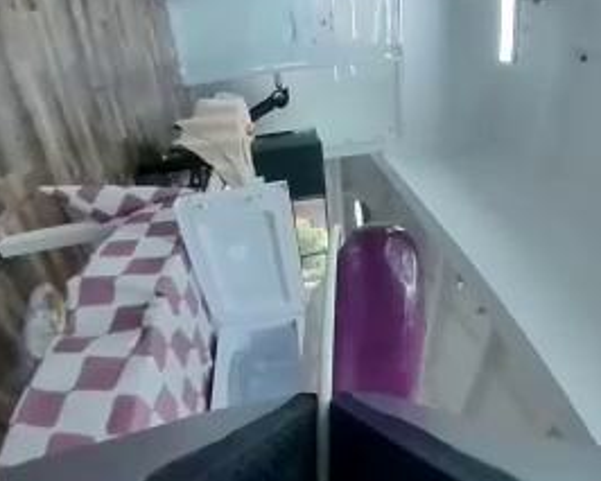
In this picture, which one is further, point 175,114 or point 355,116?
point 355,116

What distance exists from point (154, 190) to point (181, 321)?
452mm

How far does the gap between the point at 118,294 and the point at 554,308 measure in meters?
2.255

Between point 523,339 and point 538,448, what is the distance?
83.10 inches

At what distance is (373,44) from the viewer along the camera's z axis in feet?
11.064

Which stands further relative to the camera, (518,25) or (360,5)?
(360,5)

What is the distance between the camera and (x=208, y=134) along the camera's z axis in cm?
190.1

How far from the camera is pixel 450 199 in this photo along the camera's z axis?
301.6 cm

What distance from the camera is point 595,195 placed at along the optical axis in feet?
8.361

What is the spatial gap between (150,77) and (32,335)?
2.224m

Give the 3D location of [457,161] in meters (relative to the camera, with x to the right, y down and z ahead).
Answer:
(1.854, -0.932, 3.734)

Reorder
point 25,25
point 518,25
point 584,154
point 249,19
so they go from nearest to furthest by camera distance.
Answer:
point 25,25 → point 518,25 → point 584,154 → point 249,19

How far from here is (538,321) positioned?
1.728 meters

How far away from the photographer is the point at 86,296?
0.641 meters

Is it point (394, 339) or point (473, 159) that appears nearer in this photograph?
point (394, 339)

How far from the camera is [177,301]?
67.9 centimetres

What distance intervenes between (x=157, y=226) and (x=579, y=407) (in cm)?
194.1

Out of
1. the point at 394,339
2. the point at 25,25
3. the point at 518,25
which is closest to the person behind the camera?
the point at 394,339

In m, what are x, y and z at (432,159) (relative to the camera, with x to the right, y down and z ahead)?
(1.586, -0.977, 3.856)

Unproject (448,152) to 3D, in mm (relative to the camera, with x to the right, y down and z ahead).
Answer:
(1870, -1114, 4008)

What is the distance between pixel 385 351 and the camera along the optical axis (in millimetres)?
133

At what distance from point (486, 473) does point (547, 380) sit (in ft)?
6.633

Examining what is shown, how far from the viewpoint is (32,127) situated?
3.804ft
